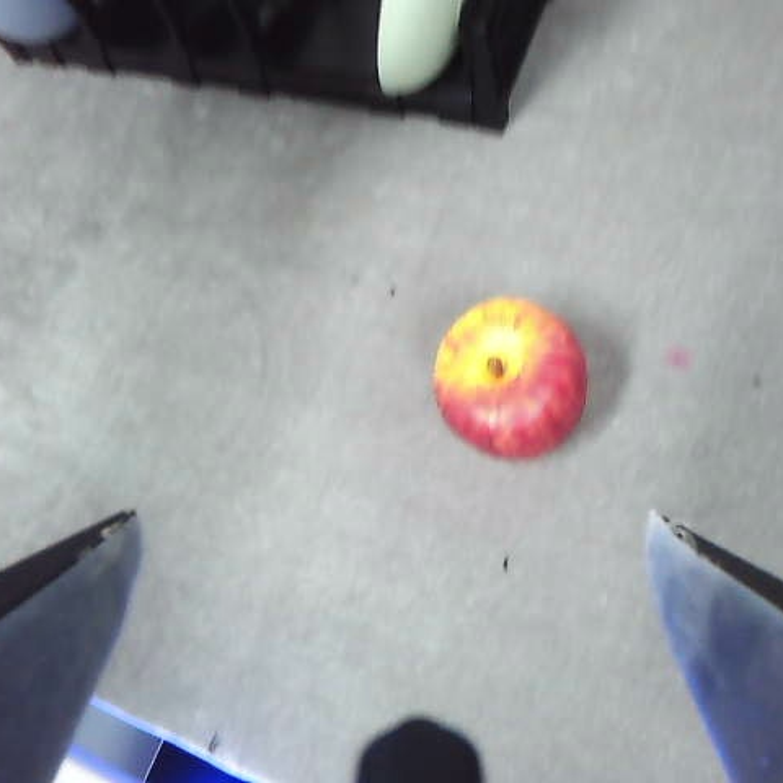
For the streaked red apple located at (513, 377), the width is 7.2 cm.
